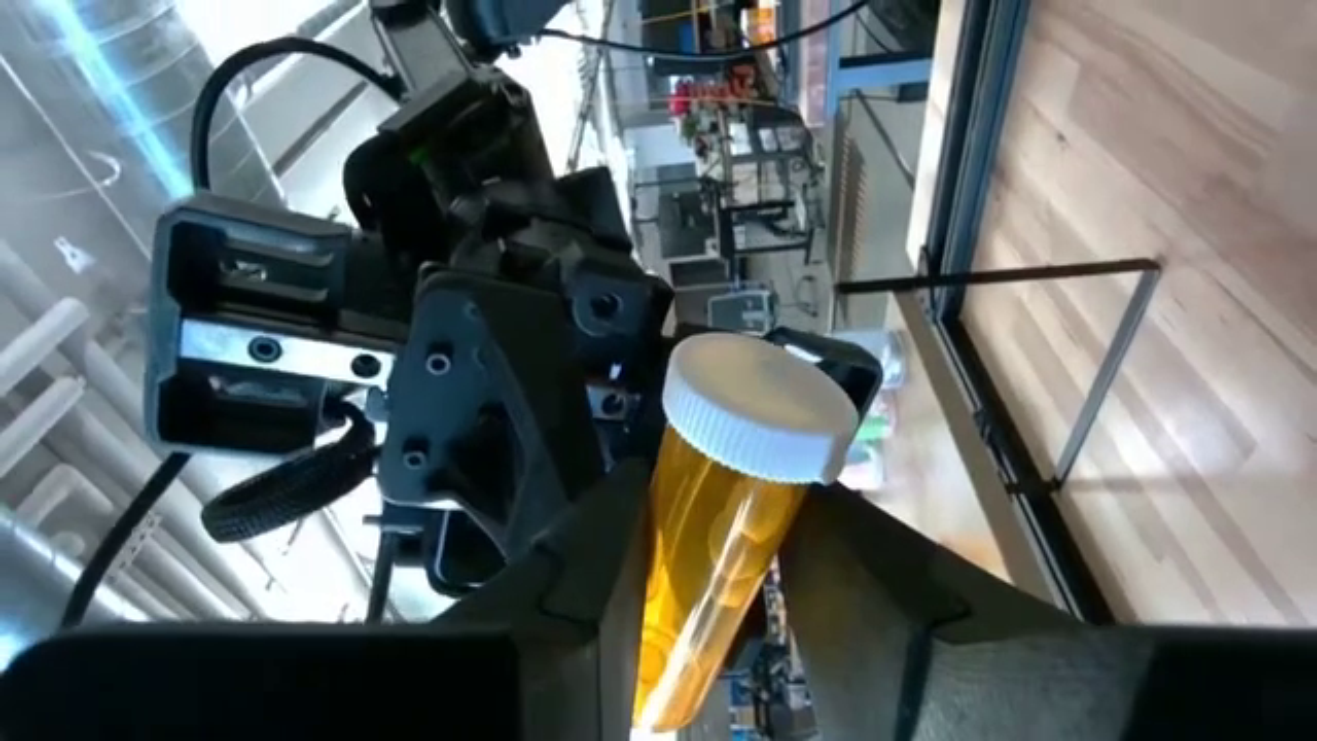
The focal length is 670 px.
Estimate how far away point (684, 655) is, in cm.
9.8
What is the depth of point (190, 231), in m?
0.146
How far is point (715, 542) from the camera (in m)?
0.091
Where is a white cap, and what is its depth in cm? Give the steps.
Location: (756, 408)
Edges: (668, 372), (849, 444)
Apparent size = √((849 − 668)² + (444 − 372)²) = 195 px
Real size ≈ 2.5 cm
Distance = focal length × real size / apparent size = 670 × 2.5 / 195 = 8.6 cm
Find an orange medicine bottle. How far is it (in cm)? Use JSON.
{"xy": [710, 546], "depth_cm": 9.1}
